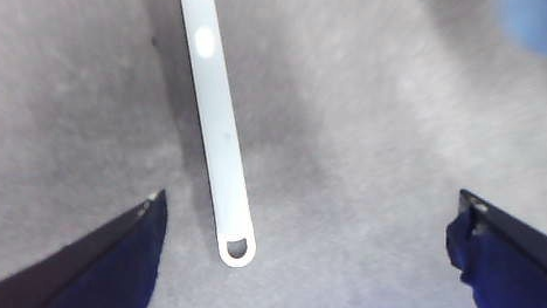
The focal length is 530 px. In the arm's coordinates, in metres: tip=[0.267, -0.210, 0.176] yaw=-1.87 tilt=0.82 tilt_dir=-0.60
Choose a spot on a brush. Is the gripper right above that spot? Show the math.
Brush: pixel (213, 128)
Spot straight below the gripper: (217, 277)
Offset right in the image ~ -0.009 m
Offset up in the image ~ 0.077 m
Image right, in the arm's axes = (cos(yaw), sin(yaw)) = (cos(-1.87), sin(-1.87)) = (-0.295, -0.956)
Image up, in the arm's axes = (-sin(yaw), cos(yaw)) = (0.956, -0.295)
Move = offset right * image right + offset up * image up = -0.009 * (-0.295, -0.956) + 0.077 * (0.956, -0.295) = (0.076, -0.014) m
Target = tip + move = (0.267, -0.210) + (0.076, -0.014) = (0.343, -0.224) m
Length of the move = sqrt(0.076**2 + (-0.014)**2) = 0.077 m
Lined up (within 0.02 m)? 0.077 >= 0.02, so no
